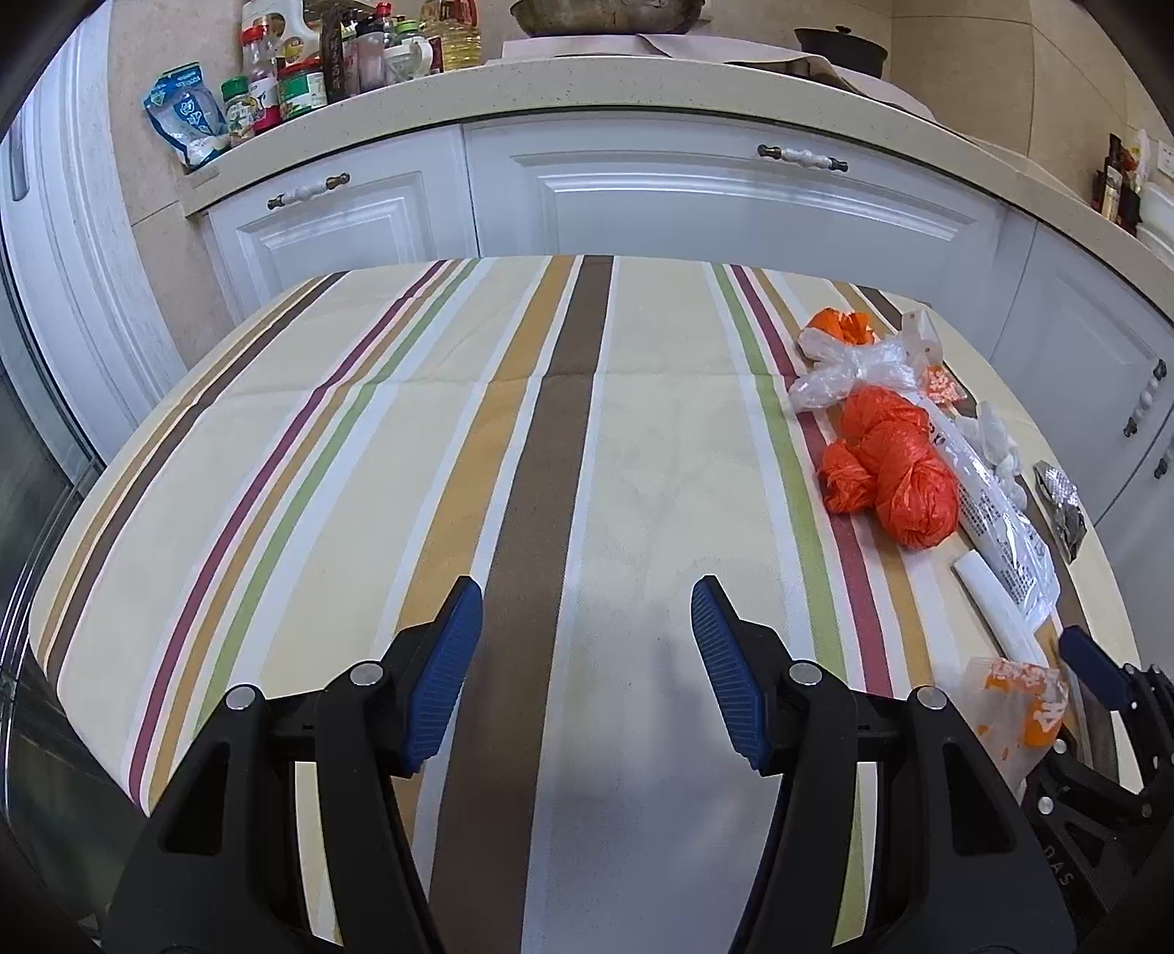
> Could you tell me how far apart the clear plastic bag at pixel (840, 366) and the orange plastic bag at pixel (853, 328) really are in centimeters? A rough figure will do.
~7 centimetres
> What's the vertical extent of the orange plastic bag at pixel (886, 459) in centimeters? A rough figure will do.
~5 centimetres
